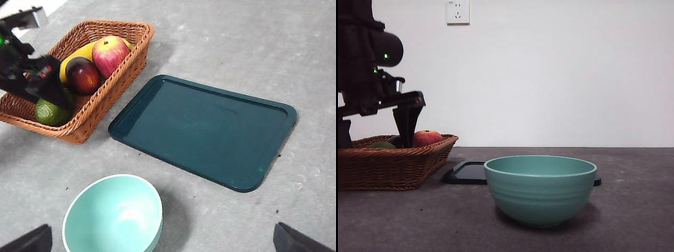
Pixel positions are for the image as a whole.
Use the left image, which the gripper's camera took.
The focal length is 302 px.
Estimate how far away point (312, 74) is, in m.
0.49
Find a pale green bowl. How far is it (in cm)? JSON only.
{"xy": [113, 222], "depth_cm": 40.1}
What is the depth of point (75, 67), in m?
0.54
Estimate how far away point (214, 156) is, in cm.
43.3
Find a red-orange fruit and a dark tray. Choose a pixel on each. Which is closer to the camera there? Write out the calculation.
Red-orange fruit: at (111, 55), depth ~ 53.6 cm
Dark tray: at (211, 128), depth ~ 46.5 cm
Compare the depths: 46.5 < 53.6
Closer to the camera: dark tray
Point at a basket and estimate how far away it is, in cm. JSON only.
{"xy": [113, 77], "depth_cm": 50.6}
